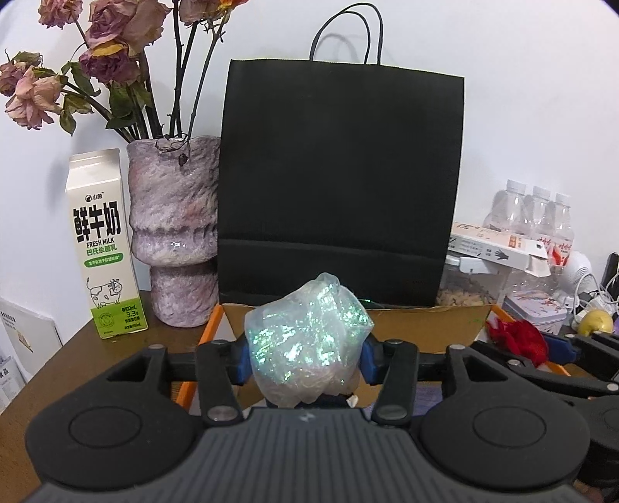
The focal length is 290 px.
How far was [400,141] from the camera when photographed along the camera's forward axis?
0.263 meters

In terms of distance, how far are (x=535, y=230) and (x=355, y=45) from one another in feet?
1.303

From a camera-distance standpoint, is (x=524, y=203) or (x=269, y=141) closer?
(x=269, y=141)

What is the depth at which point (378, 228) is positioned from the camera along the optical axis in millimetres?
296

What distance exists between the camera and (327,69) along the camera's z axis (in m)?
0.249

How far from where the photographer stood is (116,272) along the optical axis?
0.295m

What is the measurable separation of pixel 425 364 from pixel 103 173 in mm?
354

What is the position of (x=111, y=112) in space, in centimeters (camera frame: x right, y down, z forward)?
(-23.7, -17.6, 25.6)

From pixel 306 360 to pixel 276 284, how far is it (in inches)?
8.42

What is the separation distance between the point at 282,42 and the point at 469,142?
1.011 feet

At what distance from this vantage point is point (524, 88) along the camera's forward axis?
1.014 ft

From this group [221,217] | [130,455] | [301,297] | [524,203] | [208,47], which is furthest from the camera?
[524,203]

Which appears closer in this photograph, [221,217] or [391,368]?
[391,368]

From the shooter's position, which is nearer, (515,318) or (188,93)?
(515,318)

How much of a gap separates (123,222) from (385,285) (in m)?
0.311

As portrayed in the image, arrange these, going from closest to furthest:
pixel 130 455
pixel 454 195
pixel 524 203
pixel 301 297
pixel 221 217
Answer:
pixel 130 455, pixel 301 297, pixel 454 195, pixel 221 217, pixel 524 203

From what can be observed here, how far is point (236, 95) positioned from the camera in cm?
25.9

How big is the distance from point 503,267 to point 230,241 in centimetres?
32.1

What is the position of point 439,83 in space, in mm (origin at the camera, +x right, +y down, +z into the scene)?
(135, -178, 232)

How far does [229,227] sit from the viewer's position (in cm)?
30.4

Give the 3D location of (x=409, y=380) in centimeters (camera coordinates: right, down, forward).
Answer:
(3.0, 3.6, 7.5)

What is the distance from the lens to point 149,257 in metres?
0.301

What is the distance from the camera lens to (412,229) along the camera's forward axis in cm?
29.0
